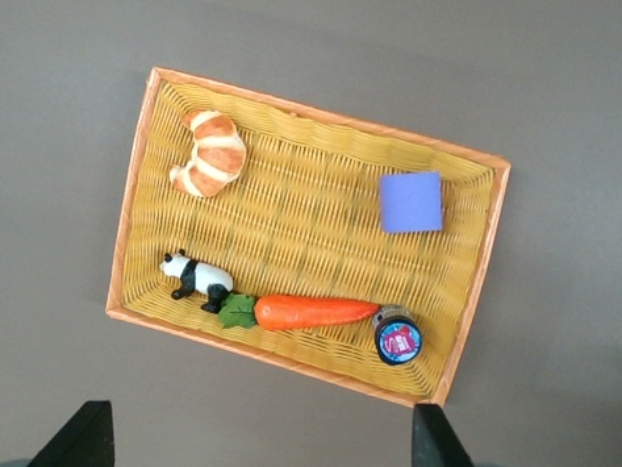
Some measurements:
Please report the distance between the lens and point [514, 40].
The estimated depth of point [514, 40] from the camera is 58.0 cm.
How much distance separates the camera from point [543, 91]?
Point [543, 91] is at a depth of 58.2 cm.
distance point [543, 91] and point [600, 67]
The straight-line distance between point [543, 91] and point [600, 67] is 6.5 cm.
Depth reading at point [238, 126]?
Point [238, 126] is at a depth of 60.6 cm.
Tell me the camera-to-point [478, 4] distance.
Point [478, 4] lies at roughly 57.9 cm from the camera.
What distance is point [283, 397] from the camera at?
In camera coordinates, point [283, 397] has a depth of 63.5 cm.
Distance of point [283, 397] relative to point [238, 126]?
Point [238, 126] and point [283, 397] sit about 33.8 cm from each other.
